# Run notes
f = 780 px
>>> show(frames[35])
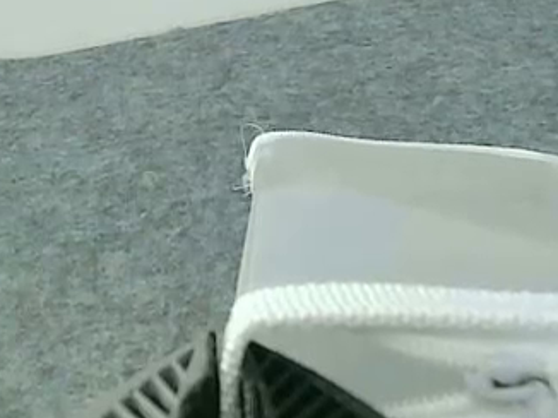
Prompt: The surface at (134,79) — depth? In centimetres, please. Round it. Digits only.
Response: 36

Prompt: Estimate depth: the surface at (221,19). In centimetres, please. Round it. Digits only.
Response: 39

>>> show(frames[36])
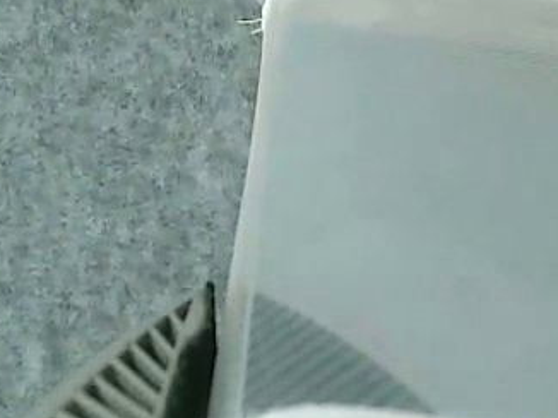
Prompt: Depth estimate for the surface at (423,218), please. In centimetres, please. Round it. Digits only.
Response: 18

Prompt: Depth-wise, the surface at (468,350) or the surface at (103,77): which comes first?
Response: surface at (468,350)

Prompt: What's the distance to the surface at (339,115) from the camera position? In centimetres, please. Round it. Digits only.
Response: 19

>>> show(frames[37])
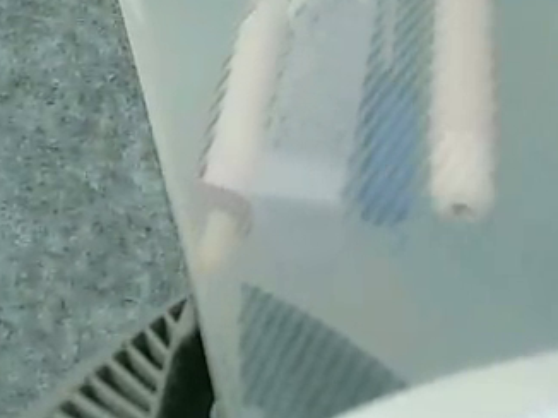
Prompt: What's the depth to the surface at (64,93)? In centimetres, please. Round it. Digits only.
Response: 22

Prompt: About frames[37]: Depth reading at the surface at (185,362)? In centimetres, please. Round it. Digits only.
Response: 11

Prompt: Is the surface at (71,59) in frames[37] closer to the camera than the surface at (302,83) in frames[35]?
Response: Yep

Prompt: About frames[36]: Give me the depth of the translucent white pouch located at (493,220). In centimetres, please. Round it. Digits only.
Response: 18

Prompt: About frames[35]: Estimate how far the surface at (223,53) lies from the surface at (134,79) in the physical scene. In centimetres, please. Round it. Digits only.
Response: 4

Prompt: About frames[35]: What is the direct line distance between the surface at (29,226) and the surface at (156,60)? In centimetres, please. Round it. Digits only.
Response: 10

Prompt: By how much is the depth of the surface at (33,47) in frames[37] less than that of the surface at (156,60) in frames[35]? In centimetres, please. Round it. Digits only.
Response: 14

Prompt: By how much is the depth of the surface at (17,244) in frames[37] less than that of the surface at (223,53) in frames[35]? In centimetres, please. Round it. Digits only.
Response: 13

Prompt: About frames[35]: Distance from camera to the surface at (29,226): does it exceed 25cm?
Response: Yep

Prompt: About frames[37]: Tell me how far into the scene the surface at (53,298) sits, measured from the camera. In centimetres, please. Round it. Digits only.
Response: 23

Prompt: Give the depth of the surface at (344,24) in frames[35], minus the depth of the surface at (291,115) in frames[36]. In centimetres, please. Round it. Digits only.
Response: 17

